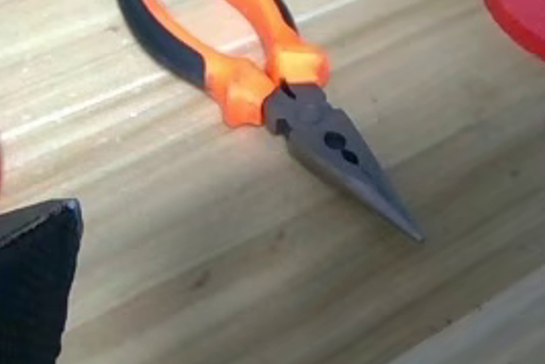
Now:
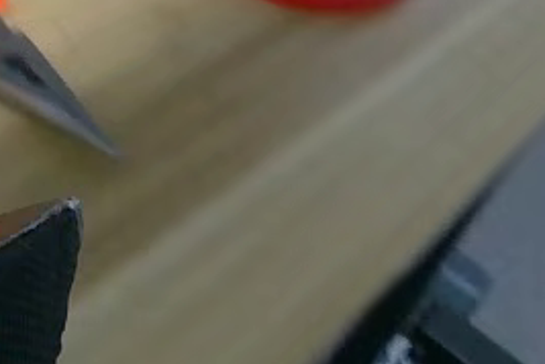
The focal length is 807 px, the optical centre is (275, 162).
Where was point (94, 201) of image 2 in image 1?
[397, 277]
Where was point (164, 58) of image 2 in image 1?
[471, 135]
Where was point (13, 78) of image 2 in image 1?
[329, 154]
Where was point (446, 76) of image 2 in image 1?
out of view
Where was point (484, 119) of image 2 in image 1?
out of view
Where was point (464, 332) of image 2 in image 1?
out of view
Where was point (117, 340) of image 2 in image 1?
out of view
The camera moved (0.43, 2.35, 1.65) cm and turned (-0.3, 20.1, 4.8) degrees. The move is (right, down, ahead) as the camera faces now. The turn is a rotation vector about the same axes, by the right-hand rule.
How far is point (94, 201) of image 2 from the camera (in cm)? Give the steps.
In image 1: (397, 277)
Lens distortion: small
Without the rotation = (397, 277) rotated by (0.3, -20.1, -4.8) degrees = (120, 275)
Disparity in y = 275 - 201 = 74 px
Pixels from centre = 275 - 162 = 113 px
Depth = (focal length * move down - pixels from centre * move ahead) / disparity = (807 * 2.35 - 113 * 1.65) / 74 = (1896.45 - 186.45) / 74 = 1710 / 74 = 23.1 cm
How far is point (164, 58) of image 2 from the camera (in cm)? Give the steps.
In image 1: (471, 135)
Lens distortion: small
Without the rotation = (471, 135) rotated by (0.3, -20.1, -4.8) degrees = (181, 127)
Disparity in y = 127 - 58 = 69 px
Pixels from centre = 127 - 162 = -35 px
Depth = (focal length * move down - pixels from centre * move ahead) / disparity = (807 * 2.35 - (-35) * 1.65) / 69 = (1896.45 - (-57.75)) / 69 = 1954.2 / 69 = 28.3 cm
